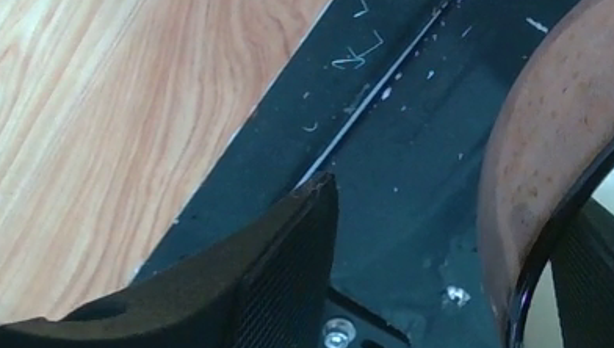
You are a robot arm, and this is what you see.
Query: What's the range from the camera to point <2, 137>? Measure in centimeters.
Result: It's about 27.9 centimeters away.
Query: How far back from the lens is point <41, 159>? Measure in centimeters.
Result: That's 28.2 centimeters.
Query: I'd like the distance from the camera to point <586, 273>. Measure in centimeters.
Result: 9.7 centimeters.
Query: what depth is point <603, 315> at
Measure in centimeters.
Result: Close to 8.6 centimeters.
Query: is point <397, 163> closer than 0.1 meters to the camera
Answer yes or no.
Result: No
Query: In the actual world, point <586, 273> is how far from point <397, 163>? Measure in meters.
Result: Straight line: 0.164 meters.
